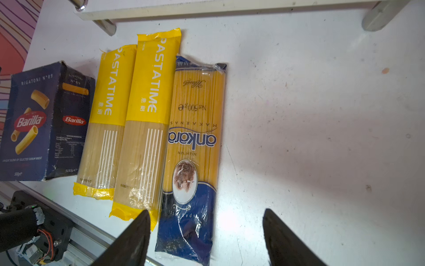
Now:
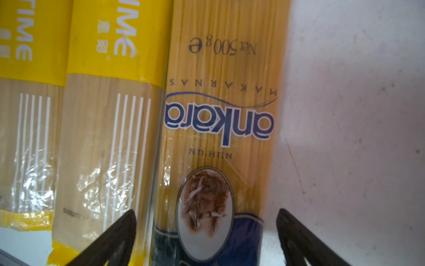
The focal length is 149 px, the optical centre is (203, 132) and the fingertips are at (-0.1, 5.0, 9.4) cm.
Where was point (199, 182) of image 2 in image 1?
[182, 166]
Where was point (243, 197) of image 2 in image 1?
[202, 173]
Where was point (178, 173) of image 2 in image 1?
[173, 163]
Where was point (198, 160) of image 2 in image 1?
[182, 156]
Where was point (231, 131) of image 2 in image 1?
[196, 143]
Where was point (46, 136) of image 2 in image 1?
[114, 150]
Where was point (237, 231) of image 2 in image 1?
[200, 190]
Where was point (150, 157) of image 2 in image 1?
[162, 157]
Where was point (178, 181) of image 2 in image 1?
[173, 167]
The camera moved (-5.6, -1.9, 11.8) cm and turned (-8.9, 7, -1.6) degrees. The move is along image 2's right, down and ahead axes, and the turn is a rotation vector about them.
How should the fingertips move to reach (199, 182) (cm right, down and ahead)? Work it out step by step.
In image 1: (182, 166)
Lens distortion: small
With the camera's turn undone = (182, 166) rotated by (8.9, -7, 1.6) degrees = (163, 142)
Disparity in y = 142 − 182 = -40 px
Pixels from centre = 142 − 132 = 10 px
Depth = (focal length × move down − pixels from centre × move ahead) / disparity = (149 × (-1.9) − 10 × 11.8) / (-40) = (-283.1 − 118) / (-40) = -401.1 / (-40) = 10.0 cm
Right of the camera ≈ -0.3 cm
Down from the camera ≈ 3.1 cm
From the fingertips = (right, down, depth) − fingertips = (-0.3, 3.1, 10.0) − (-0.1, 5.0, 9.4) = (-0.2, -1.9, 0.6) cm
Between the fingers? maybe
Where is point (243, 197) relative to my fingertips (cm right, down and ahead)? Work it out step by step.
In image 1: (202, 173)
Lens distortion: small
With the camera's turn undone = (202, 173) rotated by (8.9, -7, 1.6) degrees = (183, 149)
Disparity in x = 183 − 243 = -60 px
Pixels from centre = 183 − 203 = -20 px
Depth = (focal length × move right − pixels from centre × move ahead) / disparity = (149 × (-5.6) − (-20) × 11.8) / (-60) = (-834.4 − (-236)) / (-60) = -598.4 / (-60) = 10.0 cm
Right of the camera ≈ 2.7 cm
Down from the camera ≈ 4.1 cm
From the fingertips = (right, down, depth) − fingertips = (2.7, 4.1, 10.0) − (-0.1, 5.0, 9.4) = (2.8, -0.9, 0.6) cm
Between the fingers? maybe
